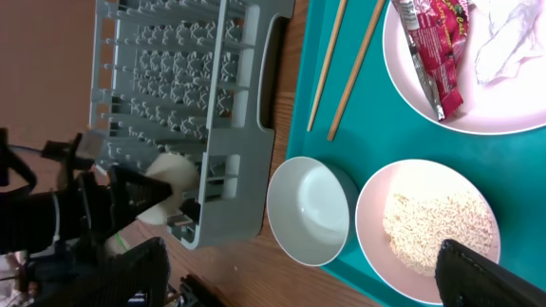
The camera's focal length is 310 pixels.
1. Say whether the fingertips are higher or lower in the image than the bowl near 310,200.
lower
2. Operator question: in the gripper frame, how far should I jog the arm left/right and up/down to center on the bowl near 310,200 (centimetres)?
1.1 cm to the right; 15.7 cm down
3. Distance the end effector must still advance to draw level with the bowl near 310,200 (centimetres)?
25.2 cm
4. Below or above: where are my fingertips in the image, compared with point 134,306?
above
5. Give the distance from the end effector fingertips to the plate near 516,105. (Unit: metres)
0.240 m
